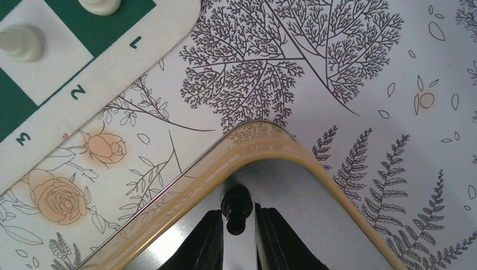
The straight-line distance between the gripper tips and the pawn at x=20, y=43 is 12.5 cm.
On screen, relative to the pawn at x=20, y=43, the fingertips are lower.
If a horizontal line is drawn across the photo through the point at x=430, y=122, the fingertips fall below it.
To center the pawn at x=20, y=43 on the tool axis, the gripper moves 10.0 cm left and 6.3 cm up.
